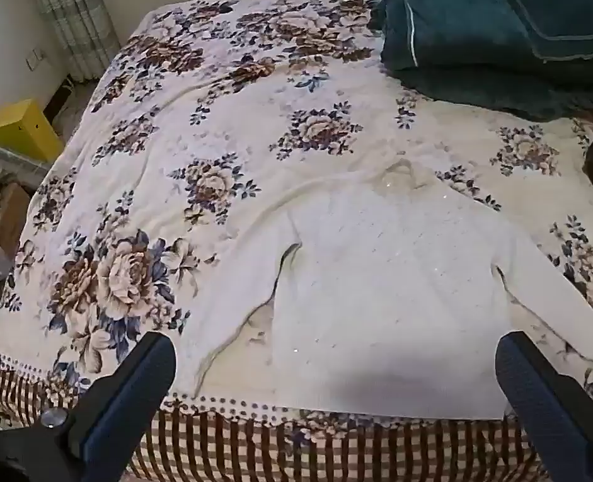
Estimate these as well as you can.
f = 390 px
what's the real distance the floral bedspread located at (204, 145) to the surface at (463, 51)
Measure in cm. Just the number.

65.3

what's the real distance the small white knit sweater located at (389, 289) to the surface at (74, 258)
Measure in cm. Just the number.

65.8

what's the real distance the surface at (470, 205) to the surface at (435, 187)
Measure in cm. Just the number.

8.1

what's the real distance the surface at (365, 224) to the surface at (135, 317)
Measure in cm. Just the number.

46.3

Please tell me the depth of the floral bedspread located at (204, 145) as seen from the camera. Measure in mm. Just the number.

868

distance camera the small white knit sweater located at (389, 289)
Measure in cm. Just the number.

63.8

